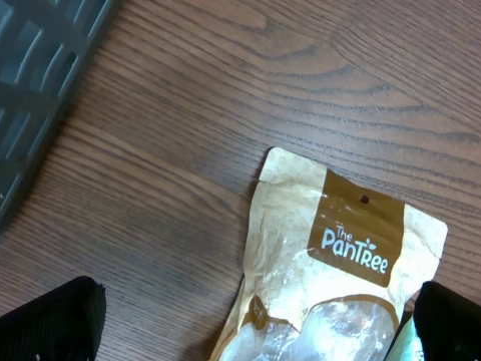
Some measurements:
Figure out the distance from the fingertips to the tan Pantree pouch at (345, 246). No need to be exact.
13 centimeters.

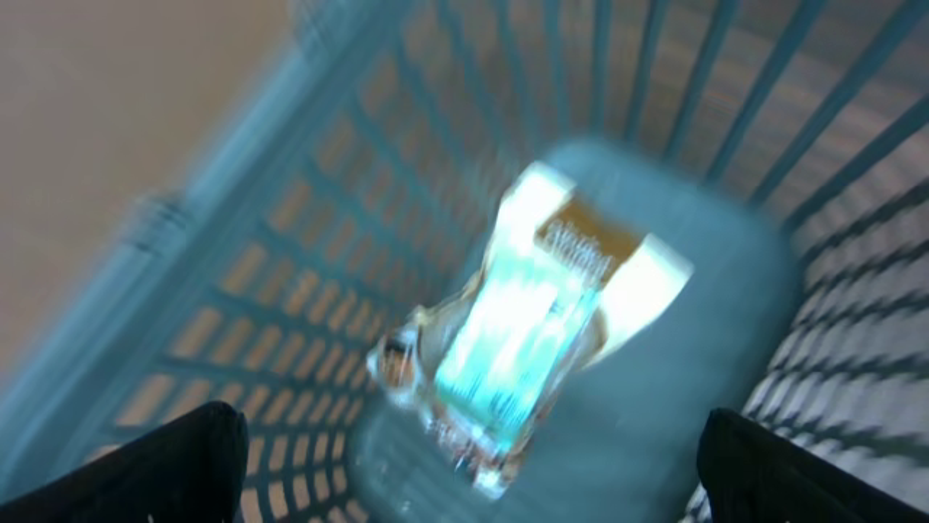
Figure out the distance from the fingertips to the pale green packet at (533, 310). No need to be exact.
25 centimeters.

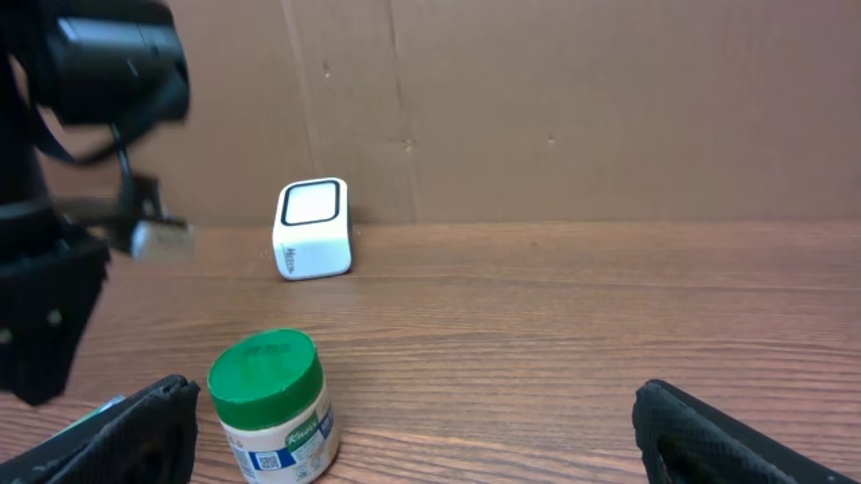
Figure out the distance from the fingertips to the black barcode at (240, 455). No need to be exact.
22 centimeters.

